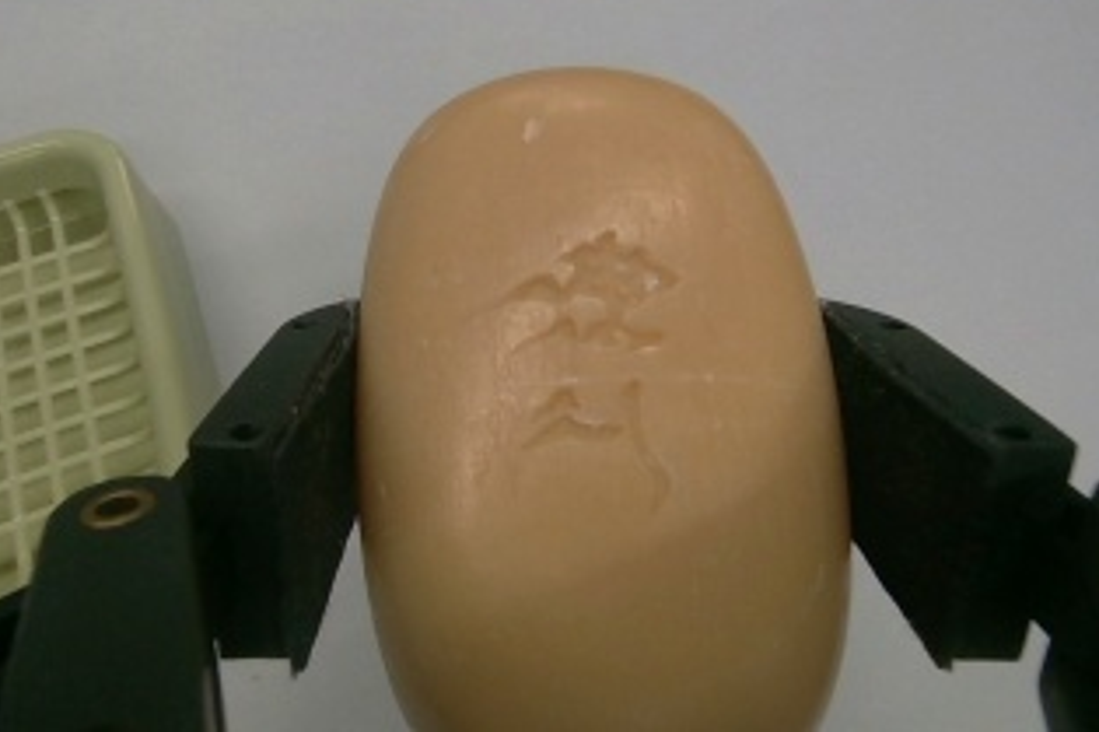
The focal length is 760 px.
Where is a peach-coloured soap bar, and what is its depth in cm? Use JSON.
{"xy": [603, 495], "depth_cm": 7.3}
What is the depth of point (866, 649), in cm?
16.5
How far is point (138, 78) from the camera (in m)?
0.248
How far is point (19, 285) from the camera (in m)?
0.191
